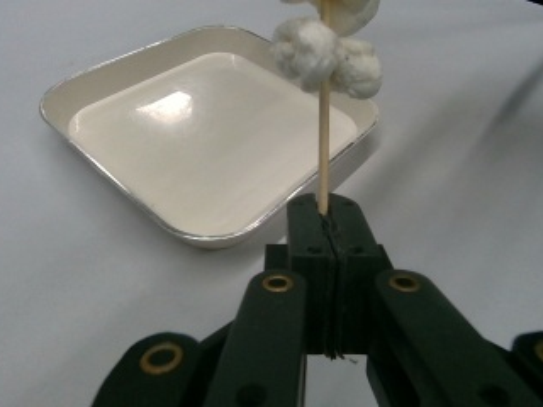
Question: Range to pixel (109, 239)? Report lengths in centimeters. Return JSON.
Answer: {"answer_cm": 17.0}

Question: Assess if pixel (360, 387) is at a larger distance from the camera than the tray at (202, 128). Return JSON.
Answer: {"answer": false}

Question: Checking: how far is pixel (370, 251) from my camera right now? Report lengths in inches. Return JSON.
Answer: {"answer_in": 3.1}

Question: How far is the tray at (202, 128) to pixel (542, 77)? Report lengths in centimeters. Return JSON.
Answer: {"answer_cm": 28.1}

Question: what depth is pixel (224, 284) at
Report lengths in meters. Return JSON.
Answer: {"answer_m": 0.160}

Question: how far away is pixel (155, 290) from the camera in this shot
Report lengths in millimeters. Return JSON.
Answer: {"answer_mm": 156}

